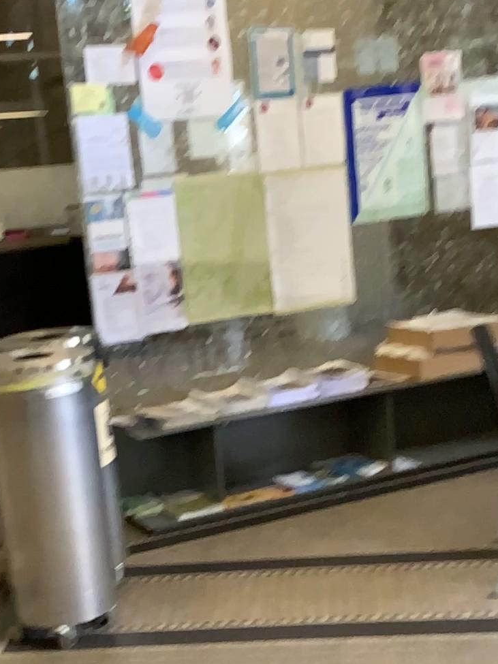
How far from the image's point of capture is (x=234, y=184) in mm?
4745

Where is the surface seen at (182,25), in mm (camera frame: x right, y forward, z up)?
(-277, 4562, 1264)

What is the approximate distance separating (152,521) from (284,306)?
46.2 inches

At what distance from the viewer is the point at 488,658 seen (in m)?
3.02

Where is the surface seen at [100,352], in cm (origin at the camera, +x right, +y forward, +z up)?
(-63, 456, -9)

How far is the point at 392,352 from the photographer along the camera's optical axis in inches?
194

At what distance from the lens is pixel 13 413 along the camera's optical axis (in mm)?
3175

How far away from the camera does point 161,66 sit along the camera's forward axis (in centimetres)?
454

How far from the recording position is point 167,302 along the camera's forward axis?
4666 millimetres

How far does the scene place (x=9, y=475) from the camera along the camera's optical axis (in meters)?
3.24

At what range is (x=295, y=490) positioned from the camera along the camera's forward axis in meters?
4.61

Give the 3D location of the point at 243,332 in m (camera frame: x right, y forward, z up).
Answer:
(-0.02, 4.97, 0.00)

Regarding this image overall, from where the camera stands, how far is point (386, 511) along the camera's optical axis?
4.35 m
